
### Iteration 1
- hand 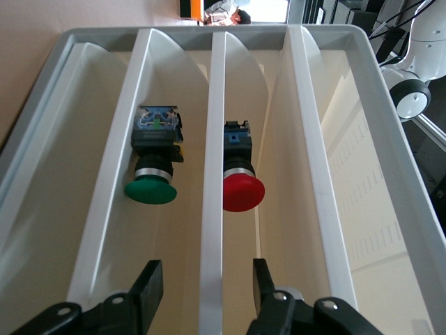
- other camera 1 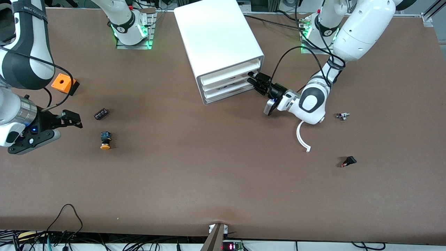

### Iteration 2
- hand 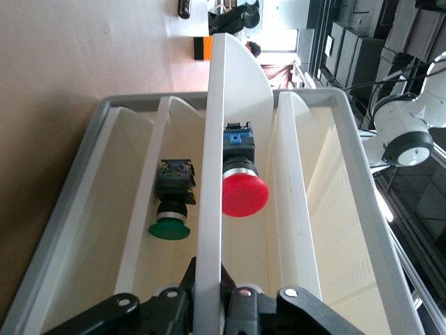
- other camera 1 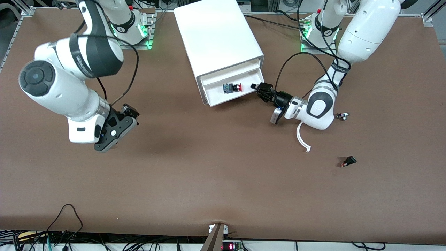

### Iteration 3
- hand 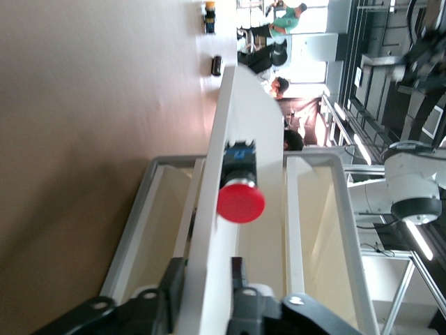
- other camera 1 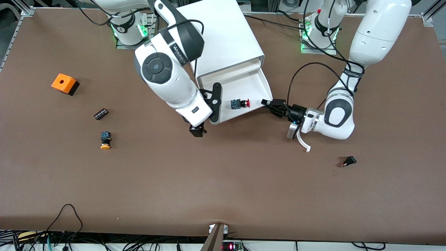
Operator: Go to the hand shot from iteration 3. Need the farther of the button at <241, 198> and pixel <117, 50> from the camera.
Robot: Farther: pixel <117, 50>
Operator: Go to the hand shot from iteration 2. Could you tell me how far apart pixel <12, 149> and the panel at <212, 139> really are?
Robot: Close to 0.150 meters.
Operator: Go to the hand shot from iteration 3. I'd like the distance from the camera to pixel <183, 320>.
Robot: 0.132 meters, roughly.
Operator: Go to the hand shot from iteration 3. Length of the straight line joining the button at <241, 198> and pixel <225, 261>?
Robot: Roughly 0.074 meters in a straight line.
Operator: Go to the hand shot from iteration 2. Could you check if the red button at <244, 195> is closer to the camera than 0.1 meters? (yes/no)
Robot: No.
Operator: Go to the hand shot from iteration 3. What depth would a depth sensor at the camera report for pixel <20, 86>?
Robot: 0.203 meters.
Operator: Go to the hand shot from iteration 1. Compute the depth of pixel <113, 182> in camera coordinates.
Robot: Looks like 0.167 meters.
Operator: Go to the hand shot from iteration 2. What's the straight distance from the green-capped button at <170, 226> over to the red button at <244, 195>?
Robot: ~0.086 meters
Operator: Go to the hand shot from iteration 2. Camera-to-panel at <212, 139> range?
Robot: It's about 0.181 meters away.
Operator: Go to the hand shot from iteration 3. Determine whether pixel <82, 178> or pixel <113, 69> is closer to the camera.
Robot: That would be pixel <82, 178>.
